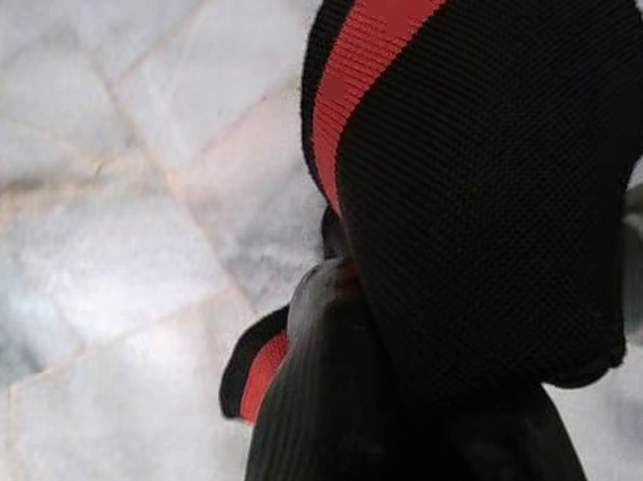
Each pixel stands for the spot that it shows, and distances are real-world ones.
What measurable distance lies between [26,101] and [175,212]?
21.9 centimetres

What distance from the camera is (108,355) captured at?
64.8 centimetres

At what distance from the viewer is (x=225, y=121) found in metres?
0.607

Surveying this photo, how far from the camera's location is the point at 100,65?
622 mm

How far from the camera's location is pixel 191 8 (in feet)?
1.990

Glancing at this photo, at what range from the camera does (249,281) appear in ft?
2.028

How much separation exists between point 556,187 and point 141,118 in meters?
0.622

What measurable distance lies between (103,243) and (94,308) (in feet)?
0.261

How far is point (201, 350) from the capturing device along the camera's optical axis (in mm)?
631

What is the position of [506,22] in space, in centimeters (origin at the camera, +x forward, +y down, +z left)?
(6.3, -2.6, -2.2)

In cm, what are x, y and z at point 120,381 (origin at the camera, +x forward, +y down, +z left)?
(64.7, 17.1, 24.3)

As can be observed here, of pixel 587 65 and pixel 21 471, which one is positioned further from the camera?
pixel 21 471

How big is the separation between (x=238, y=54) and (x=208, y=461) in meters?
0.479

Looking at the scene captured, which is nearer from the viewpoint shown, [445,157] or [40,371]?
[445,157]

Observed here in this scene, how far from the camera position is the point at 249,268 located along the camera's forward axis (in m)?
0.617

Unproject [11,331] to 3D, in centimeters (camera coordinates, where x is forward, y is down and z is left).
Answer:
(66.4, 11.3, 38.1)

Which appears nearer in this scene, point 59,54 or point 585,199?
point 585,199

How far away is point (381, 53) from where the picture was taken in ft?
0.221

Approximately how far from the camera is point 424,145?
0.062 meters

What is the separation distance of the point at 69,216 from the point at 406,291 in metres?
0.661

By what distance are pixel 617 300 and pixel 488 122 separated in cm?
2.6
